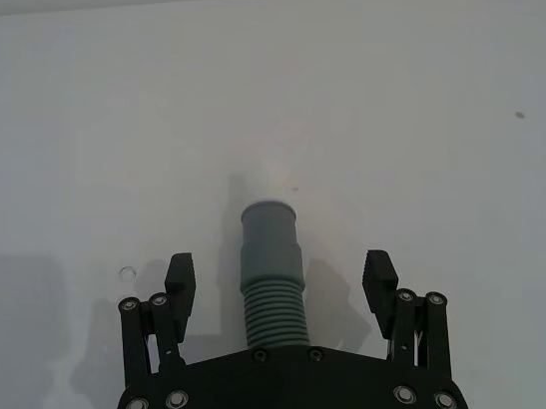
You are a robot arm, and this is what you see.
closer one (the surface at (x=58, y=379), the surface at (x=110, y=223))	The surface at (x=58, y=379)
true distance the surface at (x=376, y=185) to the surface at (x=541, y=158)	5 inches
the surface at (x=11, y=3) depth (from camera)	10 inches
the surface at (x=86, y=311) depth value	7 inches
sensor-to-surface at (x=376, y=185) distance	9 inches
lens-to-surface at (x=22, y=234) distance	7 inches
the surface at (x=541, y=158) depth value	10 inches
